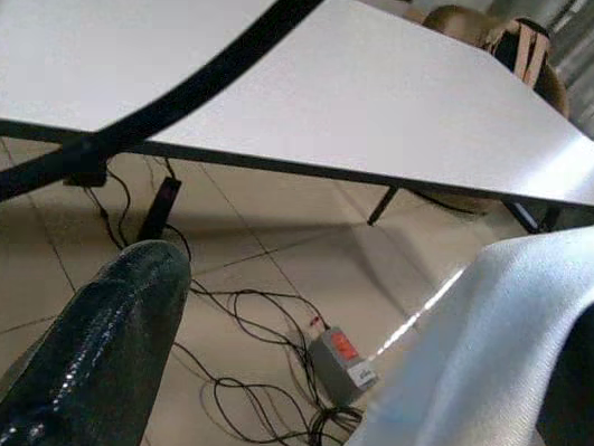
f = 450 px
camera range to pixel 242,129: 45.4 centimetres.
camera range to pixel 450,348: 8.7 centimetres.
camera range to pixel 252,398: 100.8 centimetres.
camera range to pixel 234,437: 93.1 centimetres.
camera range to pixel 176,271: 8.9 centimetres.
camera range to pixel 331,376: 106.7 centimetres.
